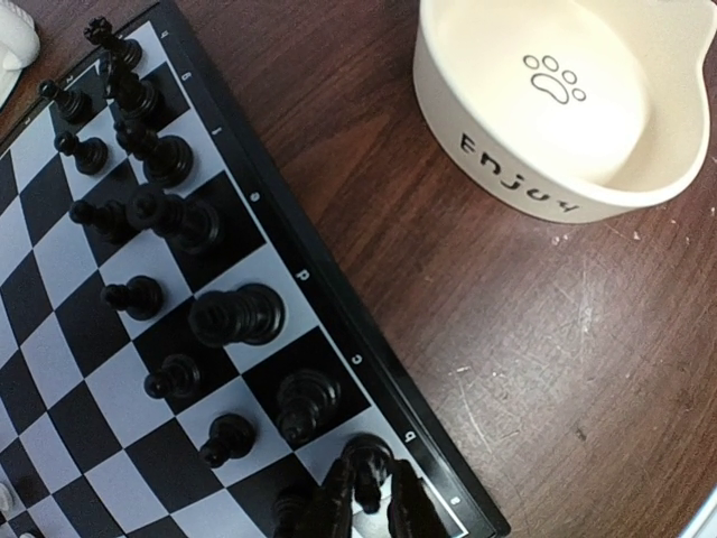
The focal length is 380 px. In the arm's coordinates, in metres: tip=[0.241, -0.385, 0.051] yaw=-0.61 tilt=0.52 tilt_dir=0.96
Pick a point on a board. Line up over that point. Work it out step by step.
Board: pixel (101, 462)
Spot straight below the gripper: (372, 460)
Offset right in the picture ≈ -0.111 m
Offset up in the picture ≈ -0.020 m
Picture right, in the arm's axes = (cos(yaw), sin(yaw)) = (cos(-0.61), sin(-0.61)) = (0.820, -0.573)
Picture up, in the arm's axes = (-sin(yaw), cos(yaw)) = (0.573, 0.820)
Move = offset right × picture right + offset up × picture up = -0.111 × (0.820, -0.573) + (-0.020) × (0.573, 0.820) = (-0.102, 0.047) m
Target = tip + move = (0.241, -0.385) + (-0.102, 0.047) = (0.139, -0.338) m
Distance to move = √((-0.102)² + 0.047²) = 0.112 m
Lined up before moving (within 0.02 m)? 0.112 ≥ 0.02, so no
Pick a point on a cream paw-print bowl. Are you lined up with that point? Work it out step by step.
Cream paw-print bowl: pixel (568, 103)
Spot straight below the gripper: (372, 460)
Offset right in the picture ≈ 0.080 m
Offset up in the picture ≈ 0.129 m
Picture right, in the arm's axes = (cos(yaw), sin(yaw)) = (cos(-0.61), sin(-0.61)) = (0.820, -0.573)
Picture up, in the arm's axes = (-sin(yaw), cos(yaw)) = (0.573, 0.820)
Move = offset right × picture right + offset up × picture up = 0.080 × (0.820, -0.573) + 0.129 × (0.573, 0.820) = (0.140, 0.060) m
Target = tip + move = (0.241, -0.385) + (0.140, 0.060) = (0.381, -0.325) m
Distance to move = √(0.140² + 0.060²) = 0.152 m
Lined up (within 0.02 m)? 0.152 ≥ 0.02, so no
